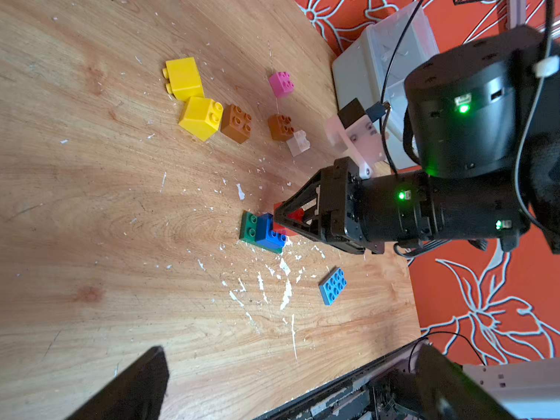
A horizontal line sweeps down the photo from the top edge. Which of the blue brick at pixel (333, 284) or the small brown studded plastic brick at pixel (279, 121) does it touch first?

the small brown studded plastic brick

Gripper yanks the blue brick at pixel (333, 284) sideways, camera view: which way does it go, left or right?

left

